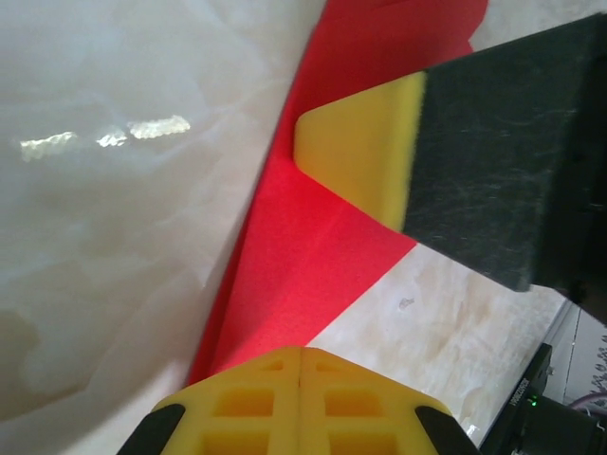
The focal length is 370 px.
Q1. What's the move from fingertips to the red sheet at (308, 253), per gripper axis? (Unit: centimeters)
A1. Right by 0.3 cm / up by 1.1 cm / forward by 3.8 cm

